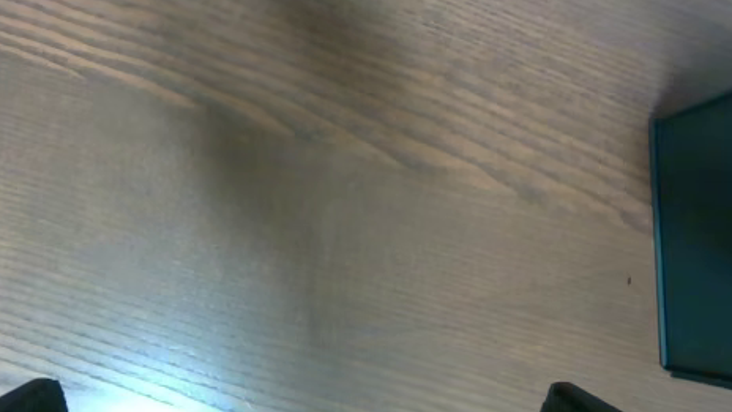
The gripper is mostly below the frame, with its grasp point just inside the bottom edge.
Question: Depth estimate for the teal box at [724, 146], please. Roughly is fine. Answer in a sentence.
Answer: From where the picture was taken, the teal box is about 31 cm away.

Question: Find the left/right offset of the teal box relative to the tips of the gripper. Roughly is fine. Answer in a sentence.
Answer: Compared with the fingertips, the teal box sits off to the side by 26 cm right.

